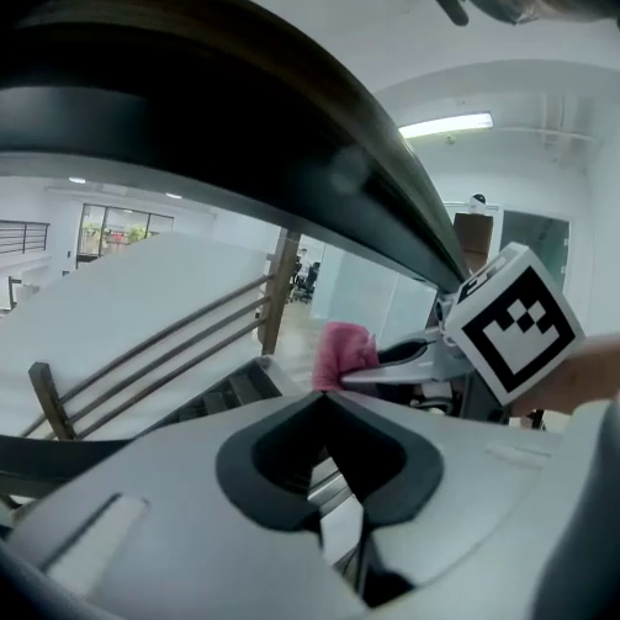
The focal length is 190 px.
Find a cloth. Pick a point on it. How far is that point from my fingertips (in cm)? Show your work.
Where the fingertips would meet: at (334, 390), depth ≈ 11.0 cm
Cloth: at (342, 354), depth ≈ 17.3 cm
Forward = object depth - fingertip depth = 17.3 - 11.0 = 6.3 cm
Right of the fingertips ≈ 1.1 cm
Down from the fingertips ≈ -0.6 cm
Straight-line distance = sqrt(forward^2 + right^2 + down^2) = sqrt(6.3^2 + 1.1^2 + (-0.6)^2) = 6.4 cm
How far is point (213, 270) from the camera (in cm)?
121.0
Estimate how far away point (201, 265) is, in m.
1.15
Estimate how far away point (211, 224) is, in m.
5.12
